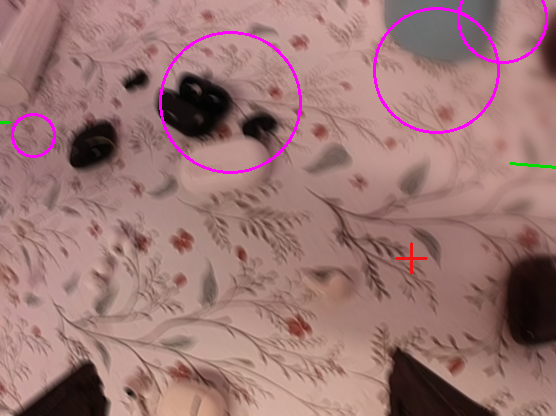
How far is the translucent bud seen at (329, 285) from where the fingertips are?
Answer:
about 4 inches
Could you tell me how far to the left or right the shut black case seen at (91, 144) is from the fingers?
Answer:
left by 5 inches
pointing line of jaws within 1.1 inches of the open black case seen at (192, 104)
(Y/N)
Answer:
N
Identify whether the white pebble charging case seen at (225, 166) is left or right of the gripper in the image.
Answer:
left
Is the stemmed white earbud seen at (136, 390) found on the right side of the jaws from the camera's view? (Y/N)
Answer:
N
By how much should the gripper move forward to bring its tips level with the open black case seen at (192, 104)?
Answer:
about 8 inches
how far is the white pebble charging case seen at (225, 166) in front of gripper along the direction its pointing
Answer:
about 6 inches
